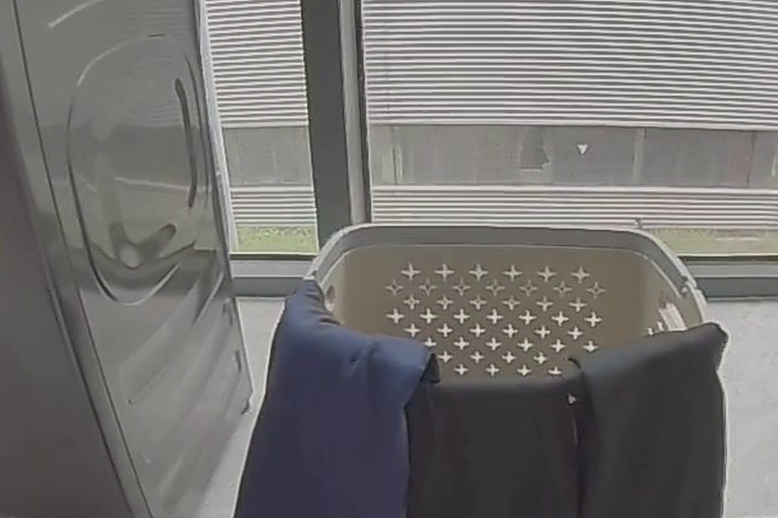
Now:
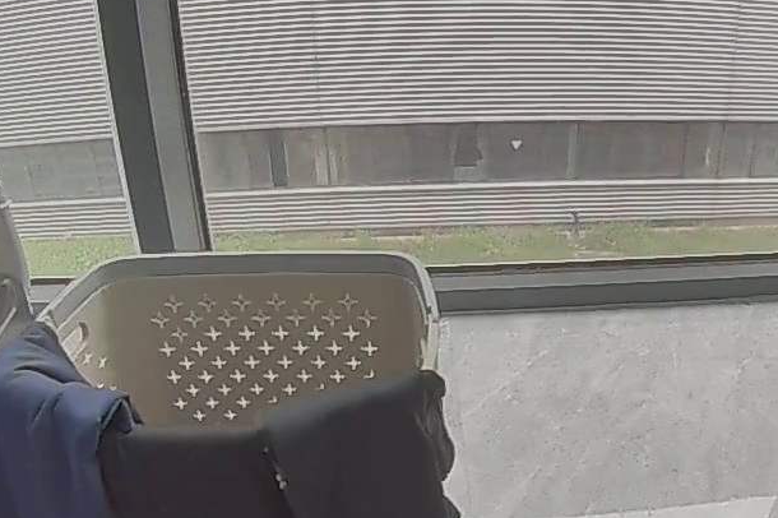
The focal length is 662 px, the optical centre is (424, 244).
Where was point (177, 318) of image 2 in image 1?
[412, 285]
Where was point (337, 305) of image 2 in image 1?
[569, 277]
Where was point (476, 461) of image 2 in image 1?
hidden
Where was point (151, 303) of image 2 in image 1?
[389, 270]
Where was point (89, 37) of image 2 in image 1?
[271, 18]
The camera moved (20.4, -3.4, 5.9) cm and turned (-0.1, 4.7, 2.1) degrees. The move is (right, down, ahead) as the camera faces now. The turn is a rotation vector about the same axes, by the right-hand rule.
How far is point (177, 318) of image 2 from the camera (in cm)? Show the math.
Same point in image 1: (412, 285)
Lens distortion: too large to triangulate
Depth by eye ≈ 72.9 cm
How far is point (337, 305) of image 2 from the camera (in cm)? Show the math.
Same point in image 1: (569, 277)
Lens distortion: small
With the camera's turn undone = (569, 277) rotated by (0.1, -4.7, -2.1) degrees = (514, 271)
Shift in x = 514 − 337 = 177 px
Pixels from centre = 514 − 424 = 90 px
Depth = (focal length × move right − pixels from centre × move ahead) ÷ shift = (662 × 20.4 − 90 × 5.9) ÷ 177 = (13504.8 − 531) ÷ 177 = 12973.8 ÷ 177 = 73.3 cm
